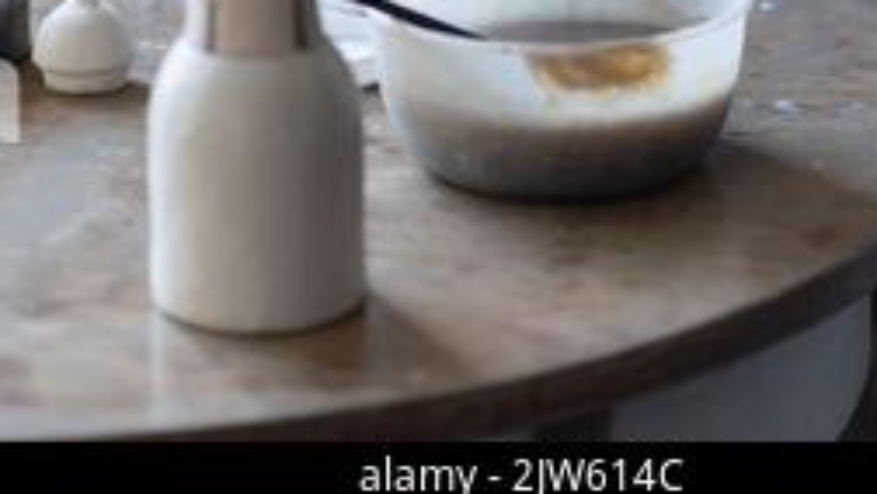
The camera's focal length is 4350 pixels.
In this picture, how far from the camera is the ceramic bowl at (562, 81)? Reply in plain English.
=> About 6.5 ft from the camera.
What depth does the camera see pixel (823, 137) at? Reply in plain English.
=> Roughly 6.9 ft from the viewpoint.
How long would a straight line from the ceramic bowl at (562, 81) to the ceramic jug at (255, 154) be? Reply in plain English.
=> Close to 0.6 ft.
